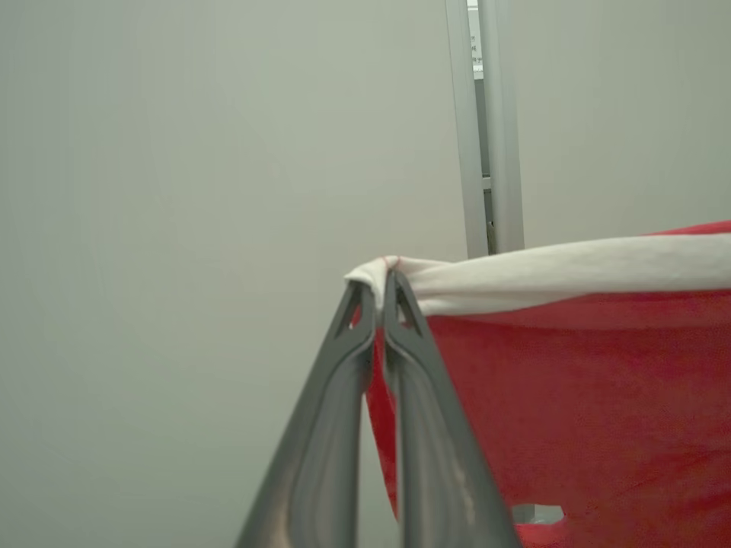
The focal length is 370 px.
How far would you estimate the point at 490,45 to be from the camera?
18.01 inches

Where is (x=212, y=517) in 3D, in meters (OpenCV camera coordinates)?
(-0.212, 0.339, 0.515)

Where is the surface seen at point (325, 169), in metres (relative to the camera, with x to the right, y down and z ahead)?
(-0.051, -0.133, 0.469)

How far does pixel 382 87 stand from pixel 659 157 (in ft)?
1.303

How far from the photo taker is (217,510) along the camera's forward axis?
0.514 m

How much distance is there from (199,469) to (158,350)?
6.85 inches

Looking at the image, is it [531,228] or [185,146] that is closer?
[185,146]

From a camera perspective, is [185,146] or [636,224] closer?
[185,146]

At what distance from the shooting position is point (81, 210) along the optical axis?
1.394 ft

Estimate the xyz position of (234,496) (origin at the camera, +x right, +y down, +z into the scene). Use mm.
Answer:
(-180, 308, 514)

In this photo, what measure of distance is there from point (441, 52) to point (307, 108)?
0.186 m

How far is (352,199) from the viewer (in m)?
0.476

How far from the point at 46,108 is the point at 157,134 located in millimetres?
118

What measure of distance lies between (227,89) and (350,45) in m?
0.162

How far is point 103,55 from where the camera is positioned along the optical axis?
38.7 cm

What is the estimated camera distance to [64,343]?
471 millimetres

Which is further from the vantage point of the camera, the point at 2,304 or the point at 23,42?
the point at 2,304

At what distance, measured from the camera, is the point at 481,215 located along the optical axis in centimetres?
49.3

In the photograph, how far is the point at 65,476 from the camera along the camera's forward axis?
19.40 inches

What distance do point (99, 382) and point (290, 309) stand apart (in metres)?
0.269

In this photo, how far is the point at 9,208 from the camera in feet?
1.347
